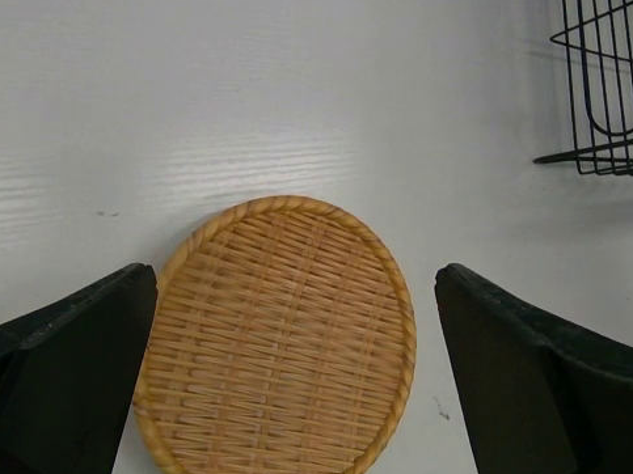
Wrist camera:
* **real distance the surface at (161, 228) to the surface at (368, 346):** 5.6 inches
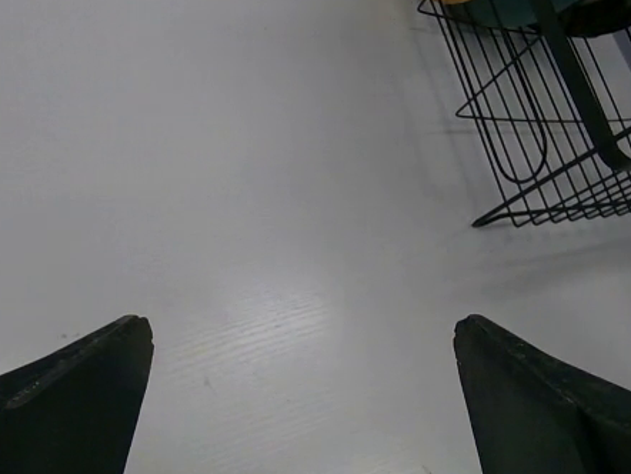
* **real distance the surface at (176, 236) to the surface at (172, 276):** 1.1 inches
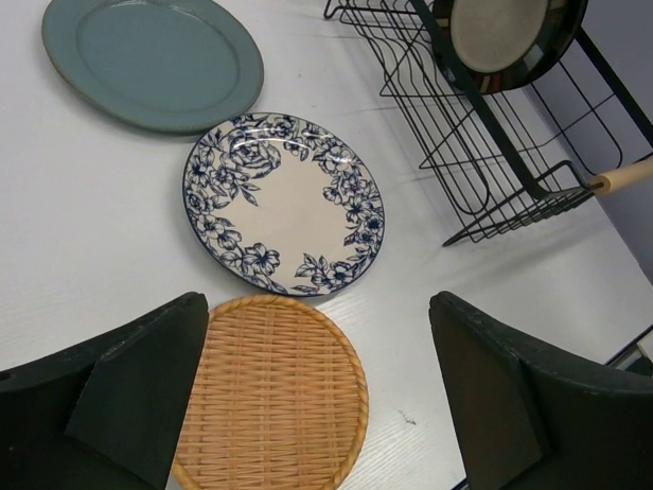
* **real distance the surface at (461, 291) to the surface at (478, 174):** 7.8 inches
